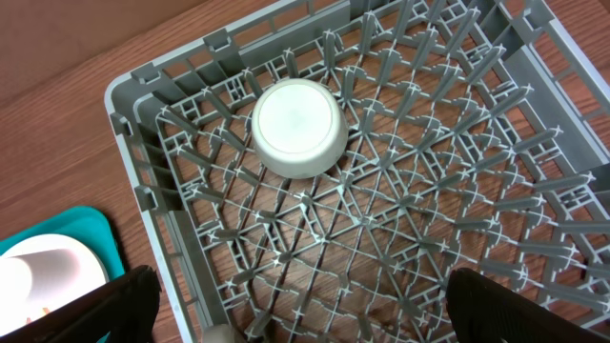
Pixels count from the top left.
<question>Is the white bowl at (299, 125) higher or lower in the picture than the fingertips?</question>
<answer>higher</answer>
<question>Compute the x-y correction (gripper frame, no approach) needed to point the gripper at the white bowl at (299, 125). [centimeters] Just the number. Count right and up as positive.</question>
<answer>-0.4, -2.4</answer>
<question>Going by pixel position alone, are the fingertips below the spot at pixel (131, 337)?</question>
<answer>no</answer>
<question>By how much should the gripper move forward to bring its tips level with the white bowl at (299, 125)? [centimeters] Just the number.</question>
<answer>25.2</answer>
